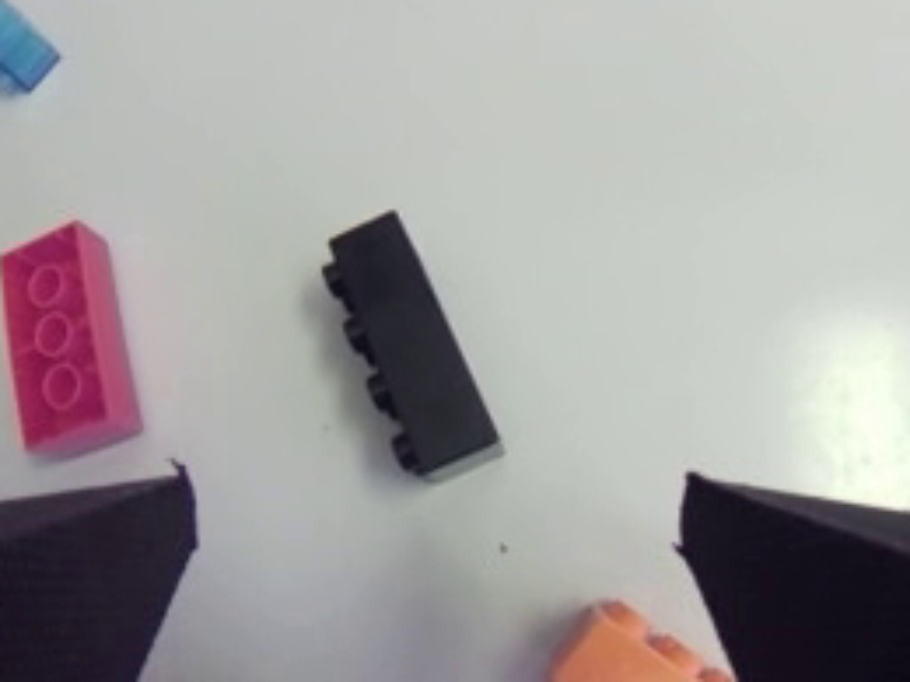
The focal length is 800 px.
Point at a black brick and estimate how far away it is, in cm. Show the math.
Position in the image: (411, 341)
Endpoints: (353, 230), (458, 470)
Size in the image = √((458 - 353)² + (470 - 230)²) = 262 px
Actual size ≈ 6.4 cm
Distance from the camera = focal length · actual size / size in the image = 800 · 6.4 / 262 = 19.5 cm
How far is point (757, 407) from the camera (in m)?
0.201
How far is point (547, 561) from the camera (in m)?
0.197
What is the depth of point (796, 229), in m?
0.214
